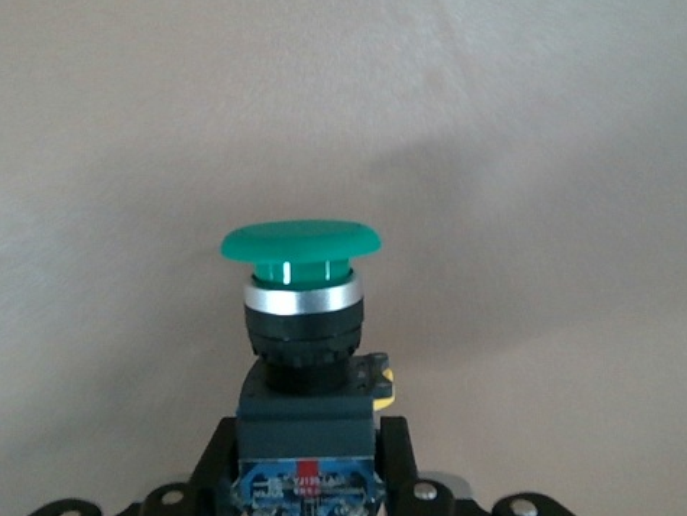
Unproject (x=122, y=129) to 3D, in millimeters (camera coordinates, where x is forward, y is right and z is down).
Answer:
(184, -73, -43)

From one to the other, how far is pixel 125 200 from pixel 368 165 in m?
0.083

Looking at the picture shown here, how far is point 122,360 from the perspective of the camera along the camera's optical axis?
0.660ft

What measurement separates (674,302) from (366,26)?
146mm

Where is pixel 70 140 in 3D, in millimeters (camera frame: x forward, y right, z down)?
(184, -90, -39)

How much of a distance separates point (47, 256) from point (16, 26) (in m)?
0.075

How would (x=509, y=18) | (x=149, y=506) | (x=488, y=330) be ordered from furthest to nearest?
1. (x=488, y=330)
2. (x=509, y=18)
3. (x=149, y=506)

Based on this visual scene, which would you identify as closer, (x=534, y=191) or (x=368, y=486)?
(x=368, y=486)

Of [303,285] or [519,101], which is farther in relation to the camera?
[519,101]

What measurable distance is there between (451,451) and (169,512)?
12.6 centimetres

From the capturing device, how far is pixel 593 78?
0.182 metres

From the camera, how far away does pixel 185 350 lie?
201 millimetres

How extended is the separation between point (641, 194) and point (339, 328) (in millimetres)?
125

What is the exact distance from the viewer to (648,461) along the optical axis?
21.3 cm

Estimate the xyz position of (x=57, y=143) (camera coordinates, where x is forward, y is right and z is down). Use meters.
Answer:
(0.184, -0.095, -0.038)

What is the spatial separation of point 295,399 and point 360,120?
3.77 inches

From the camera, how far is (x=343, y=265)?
0.439 ft

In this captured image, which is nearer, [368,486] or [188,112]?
[368,486]

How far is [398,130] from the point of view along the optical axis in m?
0.185

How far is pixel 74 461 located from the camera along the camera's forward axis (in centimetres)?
21.0

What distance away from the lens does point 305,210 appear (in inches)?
7.50

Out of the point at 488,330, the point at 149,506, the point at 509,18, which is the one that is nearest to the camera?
the point at 149,506

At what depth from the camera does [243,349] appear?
0.201 meters
